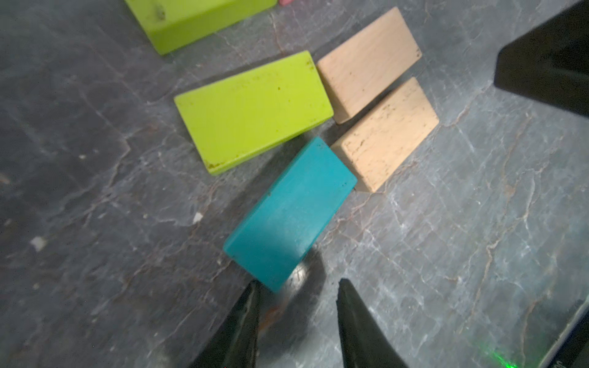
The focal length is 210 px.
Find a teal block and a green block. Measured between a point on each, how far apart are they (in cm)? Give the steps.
Teal block: pixel (273, 238), depth ≈ 8.6 cm
Green block: pixel (246, 113), depth ≈ 8.4 cm
Gap in the image plane ≈ 5.0 cm
Depth gap = 8.6 - 8.4 = 0.2 cm
Straight-line distance = √(gap in the image plane² + depth gap²) = √(5.0² + 0.2²) = 5.0 cm
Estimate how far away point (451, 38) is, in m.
0.142
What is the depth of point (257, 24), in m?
0.100
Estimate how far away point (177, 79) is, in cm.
8.9
